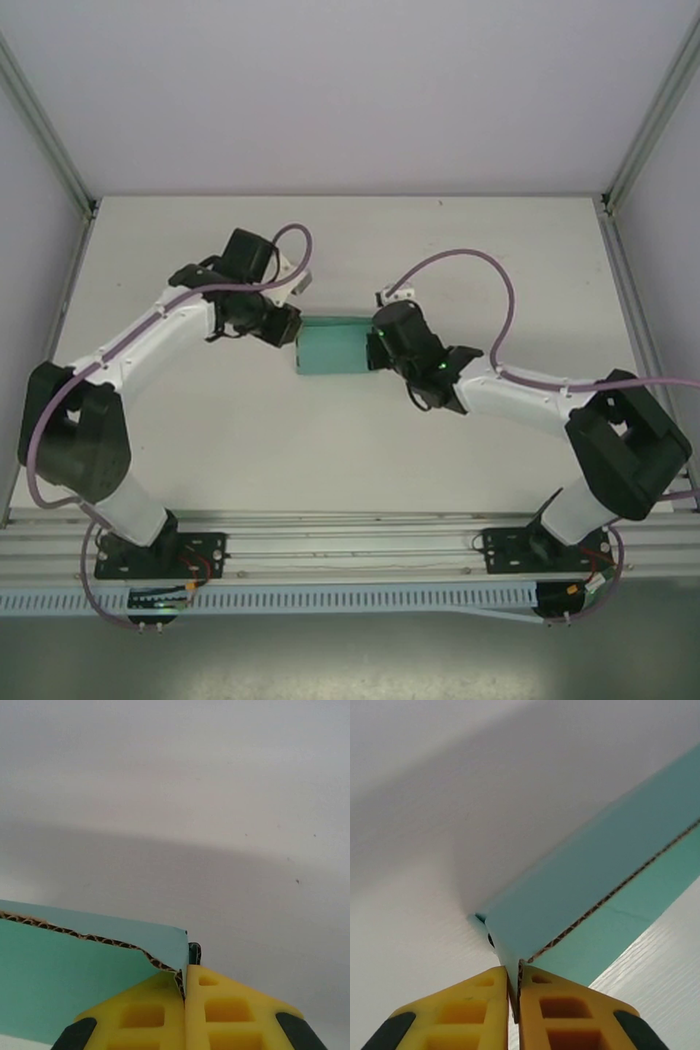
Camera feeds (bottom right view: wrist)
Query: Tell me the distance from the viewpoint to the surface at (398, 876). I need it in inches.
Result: 7.8 in
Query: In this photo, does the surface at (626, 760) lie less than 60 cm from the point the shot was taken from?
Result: yes
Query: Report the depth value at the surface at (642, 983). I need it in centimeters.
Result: 23.4 cm
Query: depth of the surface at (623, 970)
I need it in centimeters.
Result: 23.2 cm
